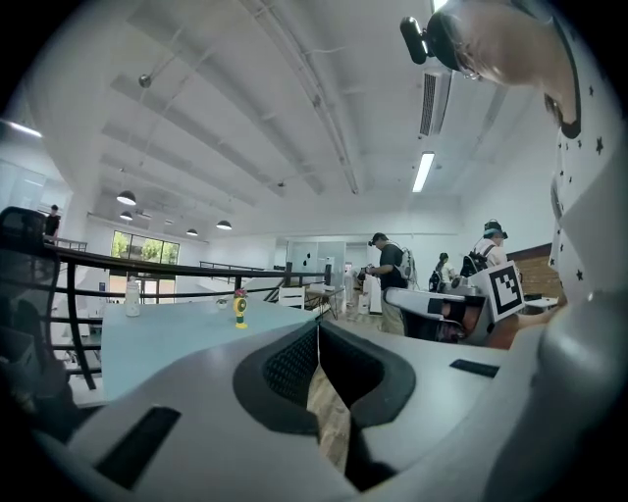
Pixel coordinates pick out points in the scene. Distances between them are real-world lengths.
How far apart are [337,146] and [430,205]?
9.877 feet

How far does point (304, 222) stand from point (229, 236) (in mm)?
3624

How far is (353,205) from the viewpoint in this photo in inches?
173.04

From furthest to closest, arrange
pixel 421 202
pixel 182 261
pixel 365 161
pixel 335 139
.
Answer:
1. pixel 182 261
2. pixel 421 202
3. pixel 365 161
4. pixel 335 139

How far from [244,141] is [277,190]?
2.170 metres

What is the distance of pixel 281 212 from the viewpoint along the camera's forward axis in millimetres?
5427

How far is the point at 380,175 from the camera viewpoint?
3.380 meters

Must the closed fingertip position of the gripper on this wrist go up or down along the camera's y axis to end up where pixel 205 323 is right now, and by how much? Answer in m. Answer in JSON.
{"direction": "down", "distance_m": 0.337}

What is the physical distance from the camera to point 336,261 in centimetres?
601.7

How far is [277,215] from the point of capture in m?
5.462

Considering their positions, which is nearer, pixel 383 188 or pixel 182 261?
pixel 383 188

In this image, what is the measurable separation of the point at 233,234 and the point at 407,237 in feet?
21.498

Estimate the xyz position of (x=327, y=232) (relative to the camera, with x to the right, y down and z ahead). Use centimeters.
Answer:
(37.6, -55.5, 460.8)

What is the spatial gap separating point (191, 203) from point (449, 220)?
879.2 cm

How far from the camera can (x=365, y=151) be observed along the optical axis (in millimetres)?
2672

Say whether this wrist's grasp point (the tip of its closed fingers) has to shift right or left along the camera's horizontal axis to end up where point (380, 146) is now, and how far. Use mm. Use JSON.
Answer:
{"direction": "right", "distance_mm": 1277}

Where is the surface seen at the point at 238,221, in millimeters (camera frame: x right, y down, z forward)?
(-3350, -1299, 6060)

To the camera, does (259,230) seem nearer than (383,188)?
No

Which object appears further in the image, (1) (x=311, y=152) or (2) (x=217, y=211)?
(2) (x=217, y=211)

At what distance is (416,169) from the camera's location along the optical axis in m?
2.732

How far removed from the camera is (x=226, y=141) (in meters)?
2.667

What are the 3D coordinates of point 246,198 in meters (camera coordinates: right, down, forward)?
(-2.652, -2.023, 5.304)

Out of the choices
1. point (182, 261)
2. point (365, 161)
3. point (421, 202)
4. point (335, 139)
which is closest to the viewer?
point (335, 139)

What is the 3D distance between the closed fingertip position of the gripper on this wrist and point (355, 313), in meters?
4.411

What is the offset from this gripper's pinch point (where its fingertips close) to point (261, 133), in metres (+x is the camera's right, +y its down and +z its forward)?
(-1.028, -2.278, 2.200)

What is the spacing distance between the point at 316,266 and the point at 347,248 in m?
1.505

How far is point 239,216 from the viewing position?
6094 millimetres
